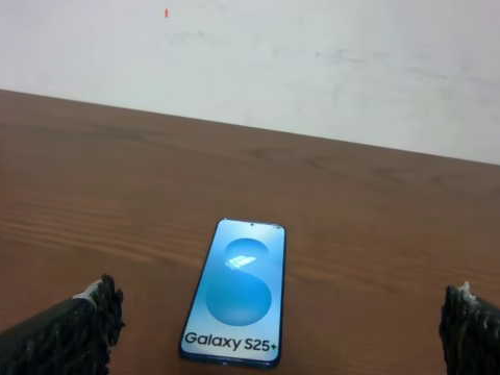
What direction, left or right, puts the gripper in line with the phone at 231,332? left
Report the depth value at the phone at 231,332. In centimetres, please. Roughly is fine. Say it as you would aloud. twenty-six centimetres
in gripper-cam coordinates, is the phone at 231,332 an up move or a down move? down
